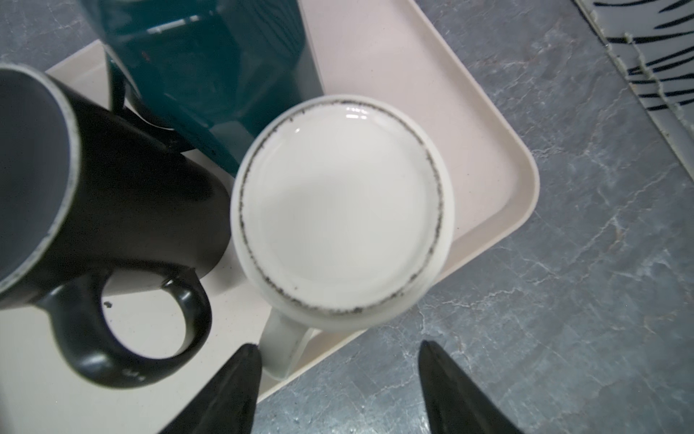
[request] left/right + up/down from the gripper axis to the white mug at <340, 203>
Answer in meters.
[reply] Left 0.001 meters, up 0.054 meters.
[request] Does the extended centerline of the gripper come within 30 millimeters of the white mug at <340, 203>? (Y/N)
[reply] N.
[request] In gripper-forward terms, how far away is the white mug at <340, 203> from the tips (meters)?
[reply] 0.014 meters.
